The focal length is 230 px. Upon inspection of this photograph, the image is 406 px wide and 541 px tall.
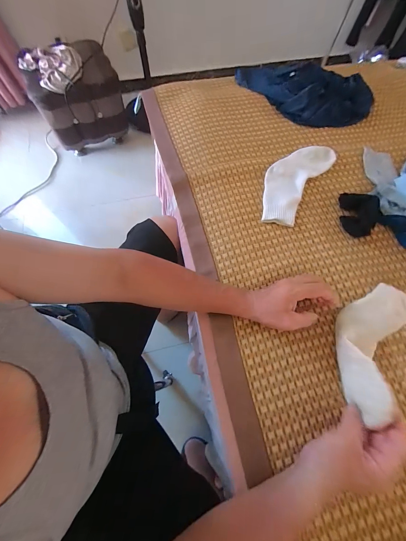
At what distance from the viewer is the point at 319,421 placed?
37.3cm

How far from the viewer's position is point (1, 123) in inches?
50.88

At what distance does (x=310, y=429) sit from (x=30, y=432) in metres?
0.385

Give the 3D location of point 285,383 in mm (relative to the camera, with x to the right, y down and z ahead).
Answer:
(143, 196, 393)

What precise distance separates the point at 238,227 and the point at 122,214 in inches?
37.59

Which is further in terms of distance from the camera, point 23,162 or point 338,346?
point 23,162

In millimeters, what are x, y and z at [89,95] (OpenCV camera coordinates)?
(-538, -830, 1073)

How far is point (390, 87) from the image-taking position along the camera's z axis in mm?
689

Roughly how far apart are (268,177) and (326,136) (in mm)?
232

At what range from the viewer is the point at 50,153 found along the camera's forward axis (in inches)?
54.61

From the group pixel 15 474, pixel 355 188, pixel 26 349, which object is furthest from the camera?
pixel 355 188

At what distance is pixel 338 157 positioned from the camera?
58.0 centimetres

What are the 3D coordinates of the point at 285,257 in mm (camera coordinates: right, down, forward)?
(176, -28, 483)

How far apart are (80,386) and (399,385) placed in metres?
0.516

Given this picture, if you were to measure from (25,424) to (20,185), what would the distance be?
170.7cm

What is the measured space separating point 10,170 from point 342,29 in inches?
91.31

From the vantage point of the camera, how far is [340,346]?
0.384 meters

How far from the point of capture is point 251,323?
1.453ft

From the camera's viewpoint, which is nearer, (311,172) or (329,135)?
(311,172)

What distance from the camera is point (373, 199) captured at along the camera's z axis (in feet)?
1.657

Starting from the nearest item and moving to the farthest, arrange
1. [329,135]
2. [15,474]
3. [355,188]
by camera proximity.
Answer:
[15,474], [355,188], [329,135]

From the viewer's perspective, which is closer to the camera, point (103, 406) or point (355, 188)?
point (103, 406)

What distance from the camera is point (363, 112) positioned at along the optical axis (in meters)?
0.636
